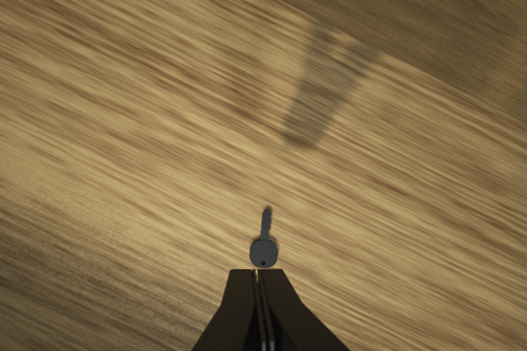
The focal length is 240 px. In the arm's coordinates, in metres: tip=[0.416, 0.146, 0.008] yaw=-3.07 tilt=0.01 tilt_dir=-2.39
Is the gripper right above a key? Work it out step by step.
Key: pixel (263, 246)
Where the gripper would land: (248, 238)
Gap right in the picture ≈ 0.012 m
Gap up in the picture ≈ -0.005 m
Picture right, in the arm's axes = (cos(yaw), sin(yaw)) = (cos(-3.07), sin(-3.07)) = (-0.997, -0.072)
Picture up, in the arm's axes = (-sin(yaw), cos(yaw)) = (0.072, -0.997)
Move = gap right × picture right + gap up × picture up = 0.012 × (-0.997, -0.072) + (-0.005) × (0.072, -0.997) = (-0.012, 0.004) m
New position = tip + move = (0.416, 0.146) + (-0.012, 0.004) = (0.404, 0.150) m
Length of the move = √((-0.012)² + 0.004²) = 0.013 m
Lined up (within 0.02 m)? 0.013 < 0.02, so yes
